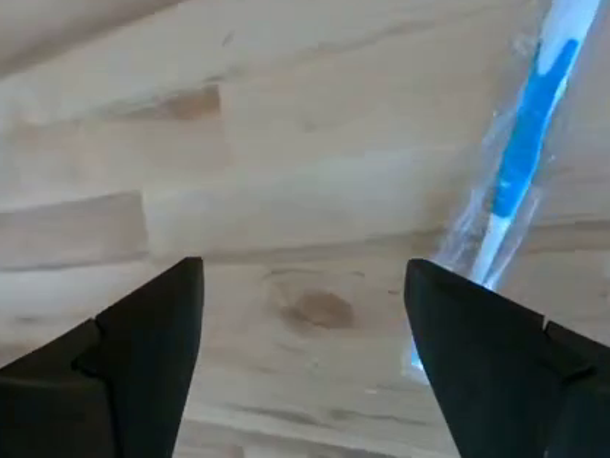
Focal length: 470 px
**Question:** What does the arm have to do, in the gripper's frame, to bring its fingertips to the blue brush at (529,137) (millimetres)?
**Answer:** 76 to the right, 21 up and 62 forward

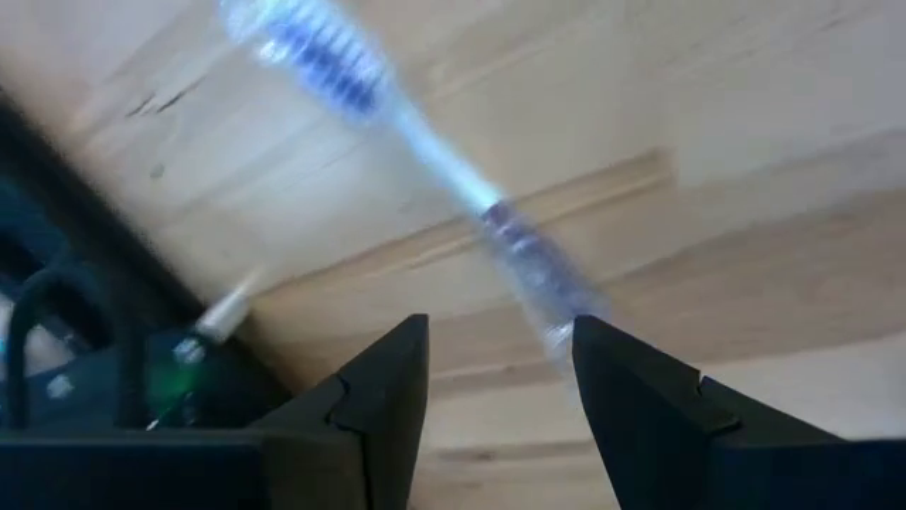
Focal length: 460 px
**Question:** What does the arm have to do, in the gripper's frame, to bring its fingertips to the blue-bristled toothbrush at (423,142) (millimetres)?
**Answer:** 19 to the left, 43 up and 30 forward

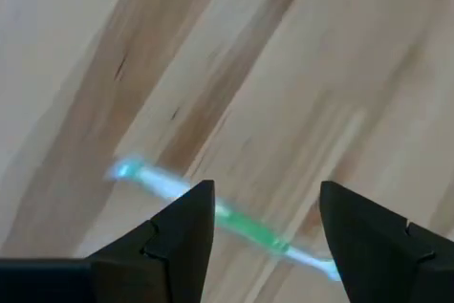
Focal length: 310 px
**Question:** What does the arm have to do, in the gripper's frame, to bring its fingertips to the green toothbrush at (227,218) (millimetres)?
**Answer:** 17 to the left, 62 down and 79 forward

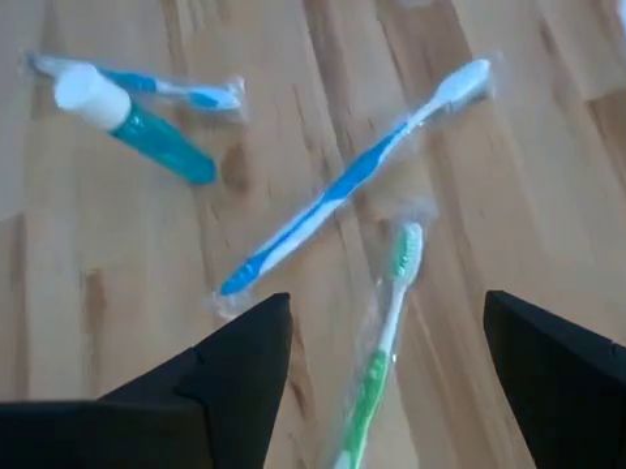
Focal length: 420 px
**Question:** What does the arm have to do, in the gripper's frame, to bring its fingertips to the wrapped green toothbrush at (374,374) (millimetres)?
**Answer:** 1 to the left, 81 down and 72 forward

